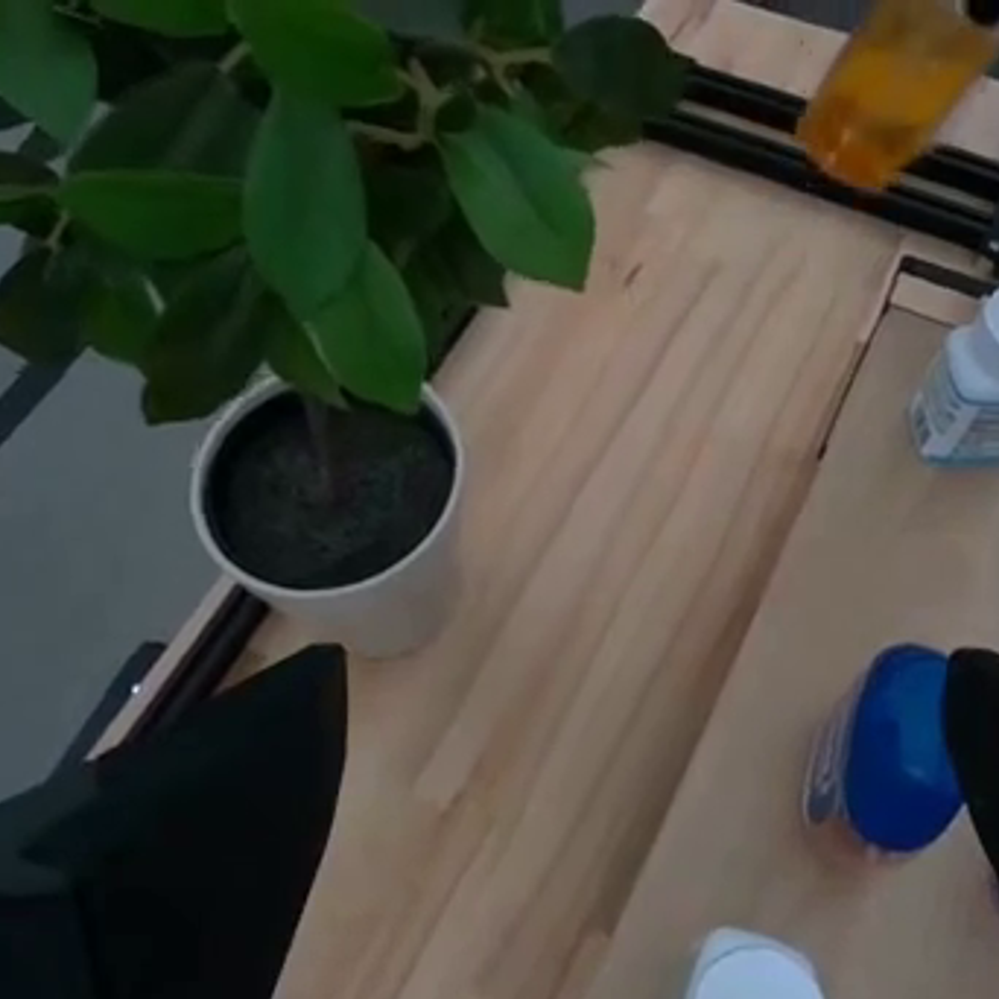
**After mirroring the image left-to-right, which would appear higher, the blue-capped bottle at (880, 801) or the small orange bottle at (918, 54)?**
the small orange bottle

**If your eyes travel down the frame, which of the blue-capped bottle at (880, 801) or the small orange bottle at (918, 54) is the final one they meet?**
the blue-capped bottle

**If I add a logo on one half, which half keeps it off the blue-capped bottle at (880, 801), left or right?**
left

